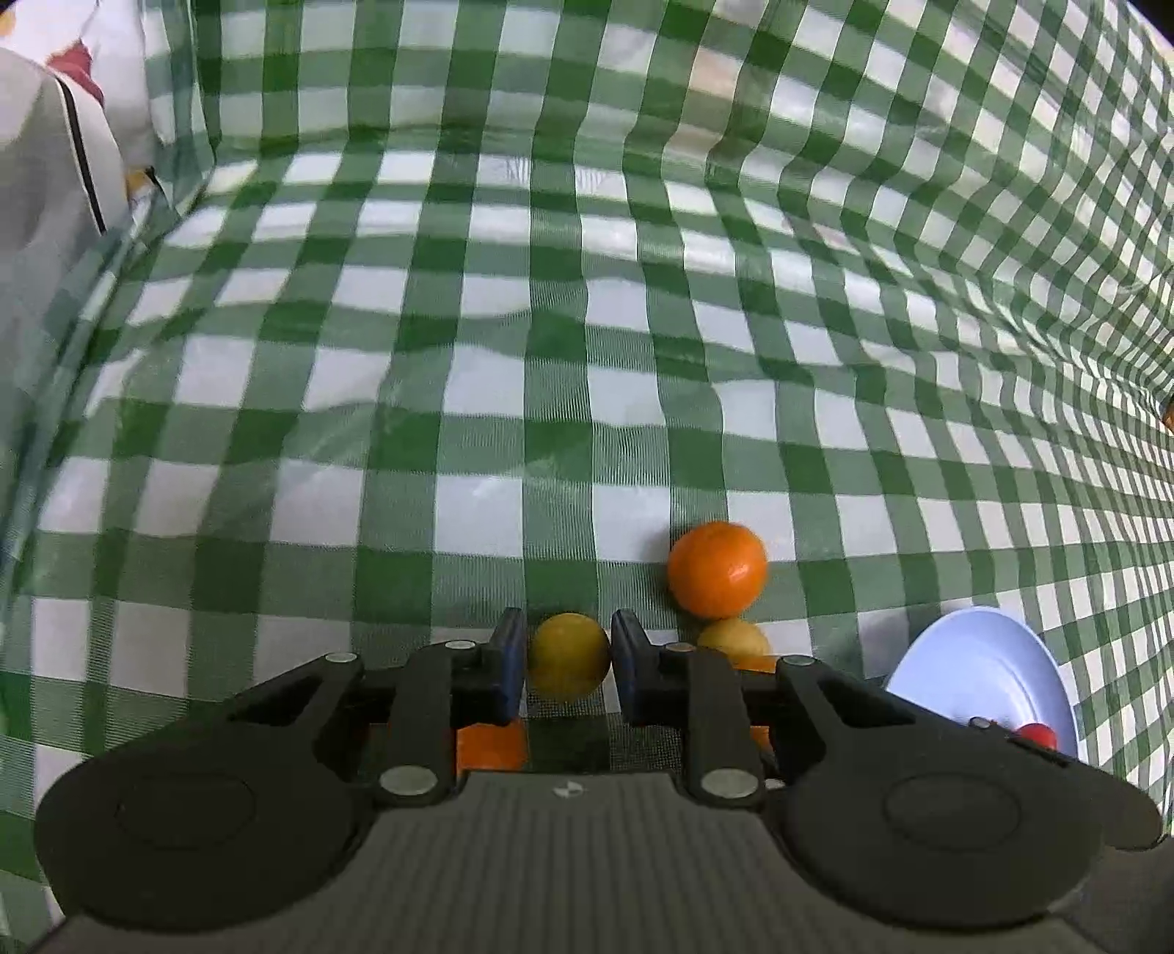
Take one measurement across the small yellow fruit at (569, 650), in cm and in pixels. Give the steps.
True size ≈ 2.5 cm
Opposite edges: (567, 703), (571, 612)
Size in pixels = √((571 - 567)² + (703 - 612)²) = 91 px
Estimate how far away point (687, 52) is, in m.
0.26
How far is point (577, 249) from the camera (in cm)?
27.8
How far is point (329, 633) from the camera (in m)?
0.17
